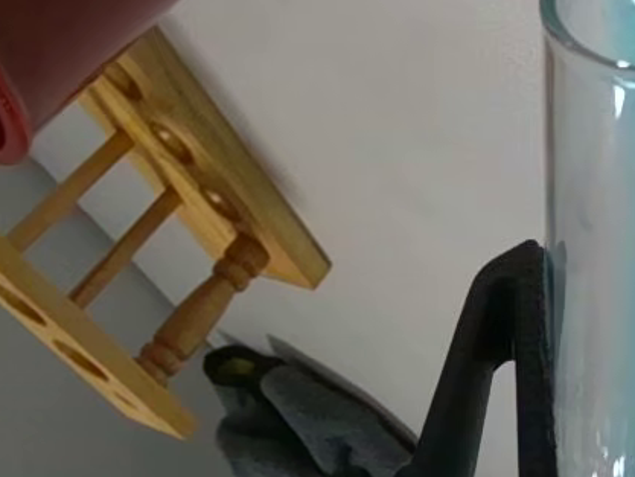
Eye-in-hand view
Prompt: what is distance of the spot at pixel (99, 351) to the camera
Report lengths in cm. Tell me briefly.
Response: Around 33.4 cm.

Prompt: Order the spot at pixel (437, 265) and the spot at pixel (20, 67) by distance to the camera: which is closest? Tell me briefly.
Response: Going with the spot at pixel (20, 67).

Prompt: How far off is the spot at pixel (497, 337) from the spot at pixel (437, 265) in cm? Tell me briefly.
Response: My estimate is 21.2 cm.

